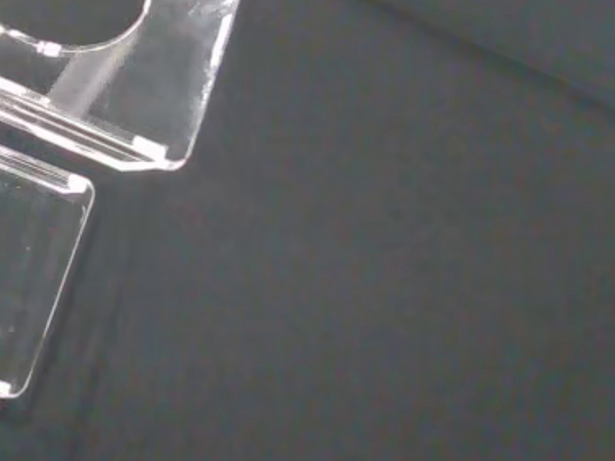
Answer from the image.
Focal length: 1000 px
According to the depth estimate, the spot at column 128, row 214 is 41.6 centimeters from the camera.
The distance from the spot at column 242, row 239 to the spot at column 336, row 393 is 7.8 centimeters.
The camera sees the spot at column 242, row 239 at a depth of 43.6 centimeters.
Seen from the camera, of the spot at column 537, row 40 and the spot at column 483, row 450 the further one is the spot at column 537, row 40.
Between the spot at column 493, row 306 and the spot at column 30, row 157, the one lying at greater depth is the spot at column 493, row 306.
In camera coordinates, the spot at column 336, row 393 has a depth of 42.8 centimeters.
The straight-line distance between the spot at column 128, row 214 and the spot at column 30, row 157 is 4.6 centimeters.
